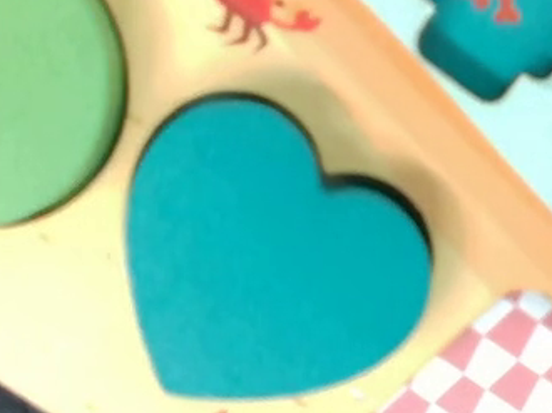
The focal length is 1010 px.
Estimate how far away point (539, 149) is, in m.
0.116
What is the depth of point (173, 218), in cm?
11.2
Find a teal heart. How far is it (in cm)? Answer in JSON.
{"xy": [280, 276], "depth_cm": 11.5}
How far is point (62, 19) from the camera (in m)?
0.103
